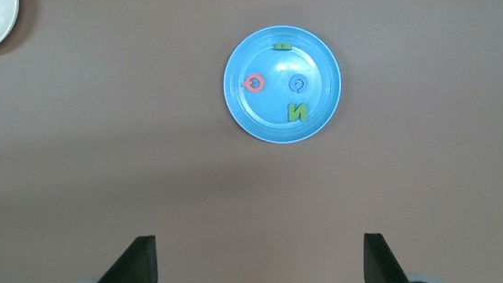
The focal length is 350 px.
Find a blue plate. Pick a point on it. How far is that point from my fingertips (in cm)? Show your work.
Where the fingertips would meet: pixel (260, 240), depth ≈ 16.4 cm
Blue plate: pixel (282, 72), depth ≈ 60.9 cm
Ahead = object depth - fingertip depth = 60.9 - 16.4 = 44.5 cm
Right of the fingertips ≈ 0.9 cm
Down from the fingertips ≈ -12.9 cm
Total distance = √(ahead² + right² + down²) = √(44.5² + 0.9² + (-12.9)²) = 46.3 cm
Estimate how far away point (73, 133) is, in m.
0.63
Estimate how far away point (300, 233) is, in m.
0.64
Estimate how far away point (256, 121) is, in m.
0.61
